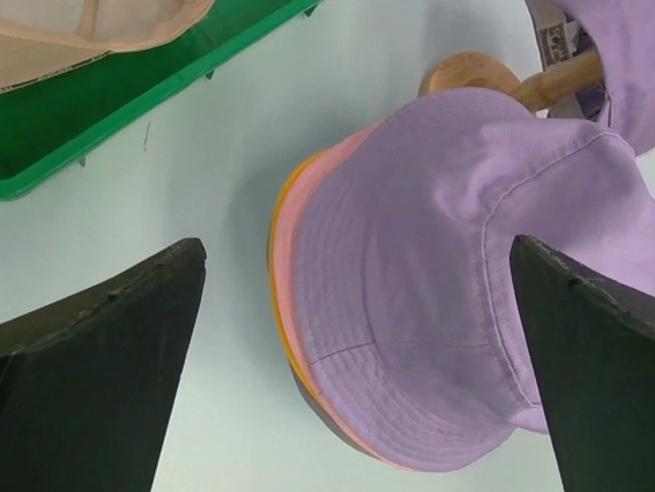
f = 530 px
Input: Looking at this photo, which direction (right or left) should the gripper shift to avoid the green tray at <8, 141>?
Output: Right
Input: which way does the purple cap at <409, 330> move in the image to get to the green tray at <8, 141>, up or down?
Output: Up
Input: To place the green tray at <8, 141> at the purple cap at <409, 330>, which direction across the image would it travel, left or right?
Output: Right
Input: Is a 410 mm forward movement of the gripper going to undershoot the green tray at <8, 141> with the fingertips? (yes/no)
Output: No
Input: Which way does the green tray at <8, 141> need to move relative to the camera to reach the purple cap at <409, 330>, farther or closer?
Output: Closer
